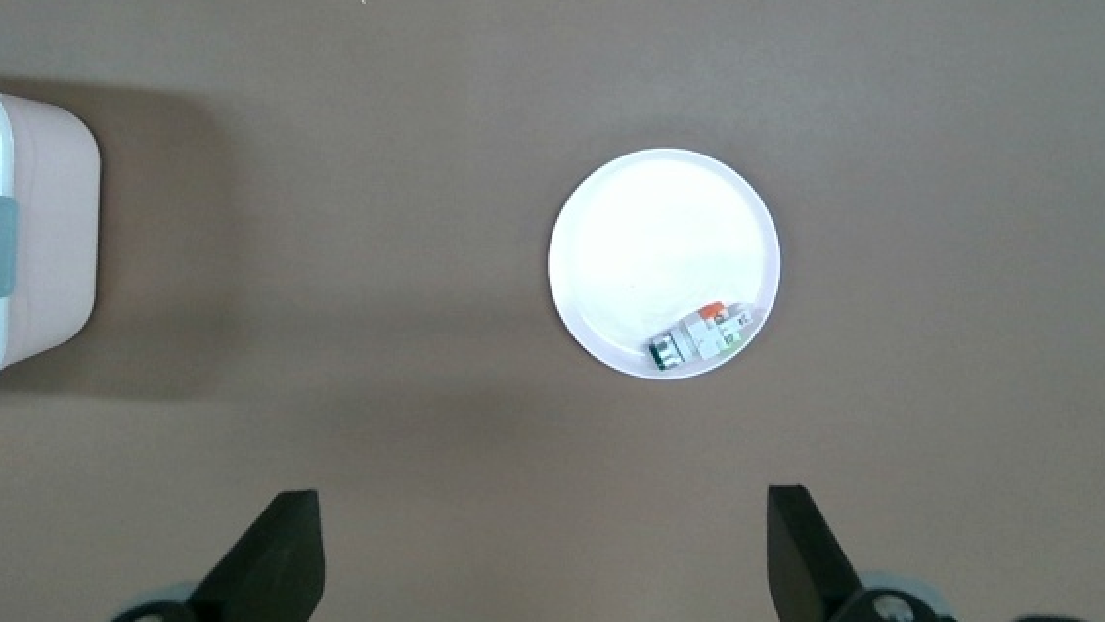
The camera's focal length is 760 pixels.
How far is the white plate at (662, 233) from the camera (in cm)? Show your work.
Physical size ≈ 18.6 cm
Opposite edges: (548, 264), (779, 264)
Size in pixels = 779 − 548 = 231 px
Depth = focal length × physical size / size in pixels = 760 × 18.6 / 231 = 61.2 cm
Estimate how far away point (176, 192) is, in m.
0.620
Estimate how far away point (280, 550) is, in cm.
12.9
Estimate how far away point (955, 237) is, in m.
0.618
